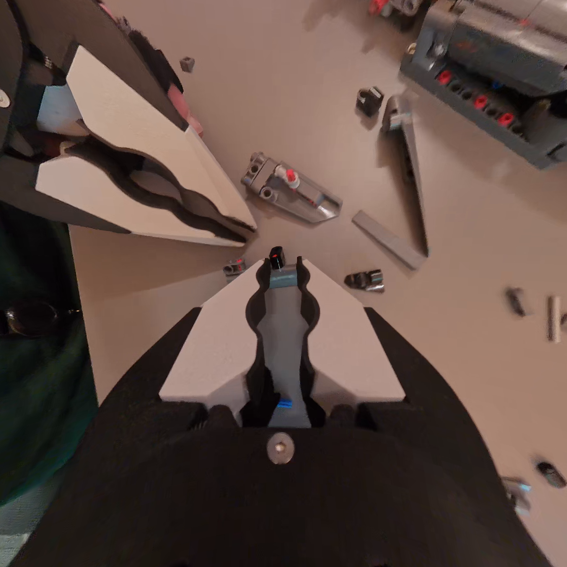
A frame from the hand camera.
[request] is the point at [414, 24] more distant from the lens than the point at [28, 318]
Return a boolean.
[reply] false
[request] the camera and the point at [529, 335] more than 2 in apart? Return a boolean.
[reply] true
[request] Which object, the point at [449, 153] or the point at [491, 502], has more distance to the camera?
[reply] My answer is the point at [449, 153].
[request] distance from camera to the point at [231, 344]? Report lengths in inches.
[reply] I'd say 3.1 in.
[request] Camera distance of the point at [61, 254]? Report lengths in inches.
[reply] Approximately 8.0 in.
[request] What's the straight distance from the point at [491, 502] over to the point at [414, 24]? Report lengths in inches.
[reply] Close to 8.9 in.
